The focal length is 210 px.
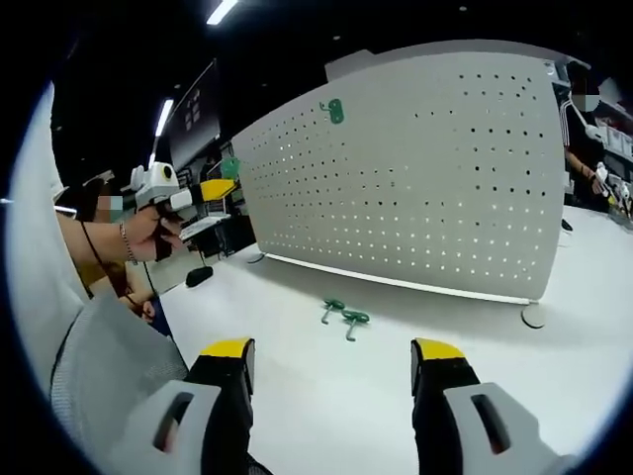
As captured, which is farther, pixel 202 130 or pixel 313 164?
pixel 202 130

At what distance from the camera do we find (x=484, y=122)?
0.583 ft

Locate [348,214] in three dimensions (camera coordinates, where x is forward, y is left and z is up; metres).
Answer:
(0.375, -0.036, 0.053)

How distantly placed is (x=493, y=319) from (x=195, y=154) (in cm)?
107.5

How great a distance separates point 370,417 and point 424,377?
15.8cm

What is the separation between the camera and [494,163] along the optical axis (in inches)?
7.62

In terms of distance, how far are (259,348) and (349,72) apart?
10.339ft

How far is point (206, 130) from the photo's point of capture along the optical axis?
617 millimetres

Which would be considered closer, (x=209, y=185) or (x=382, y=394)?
(x=382, y=394)

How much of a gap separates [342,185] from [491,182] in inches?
9.56

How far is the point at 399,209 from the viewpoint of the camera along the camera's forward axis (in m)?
0.311

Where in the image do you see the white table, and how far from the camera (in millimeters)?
[381,396], 179 millimeters

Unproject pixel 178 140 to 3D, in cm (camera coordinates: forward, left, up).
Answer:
(76.5, 76.5, 52.7)

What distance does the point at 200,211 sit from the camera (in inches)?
10.42

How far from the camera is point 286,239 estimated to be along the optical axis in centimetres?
52.6

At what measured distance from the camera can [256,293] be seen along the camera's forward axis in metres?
0.433

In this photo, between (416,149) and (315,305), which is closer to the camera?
(416,149)

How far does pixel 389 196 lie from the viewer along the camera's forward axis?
31.2cm
